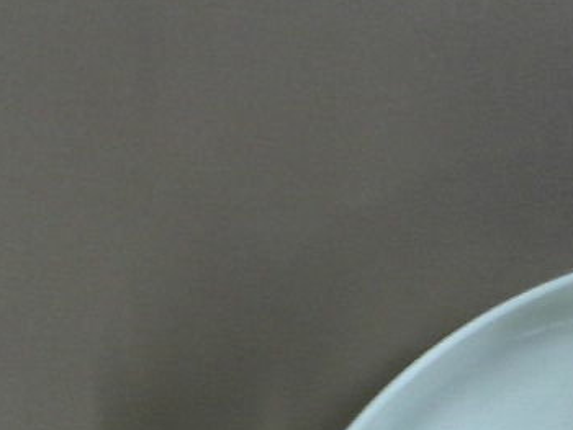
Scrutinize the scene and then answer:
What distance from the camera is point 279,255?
0.160 m

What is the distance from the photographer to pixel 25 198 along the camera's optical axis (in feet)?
0.490

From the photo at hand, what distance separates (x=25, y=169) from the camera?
14.9 cm

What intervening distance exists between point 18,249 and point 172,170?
0.115 feet

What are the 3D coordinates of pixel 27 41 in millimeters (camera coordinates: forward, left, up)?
(149, 52, 35)

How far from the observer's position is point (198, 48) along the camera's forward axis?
156mm

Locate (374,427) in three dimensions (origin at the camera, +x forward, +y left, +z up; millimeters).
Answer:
(156, -18, -43)

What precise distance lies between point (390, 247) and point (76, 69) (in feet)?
0.245

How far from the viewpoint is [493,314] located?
0.518ft

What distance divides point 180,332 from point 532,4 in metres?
0.102

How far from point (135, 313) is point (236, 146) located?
0.132 feet

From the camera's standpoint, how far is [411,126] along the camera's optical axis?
16.5 cm

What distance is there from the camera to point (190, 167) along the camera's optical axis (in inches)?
6.14

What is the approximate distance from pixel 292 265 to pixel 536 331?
0.170ft

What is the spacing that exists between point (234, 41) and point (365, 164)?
0.037m

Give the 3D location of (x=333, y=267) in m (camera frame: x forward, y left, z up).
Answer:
(0.162, -0.010, -0.011)

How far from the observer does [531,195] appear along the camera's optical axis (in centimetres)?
17.1

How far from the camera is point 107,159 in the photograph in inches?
6.00
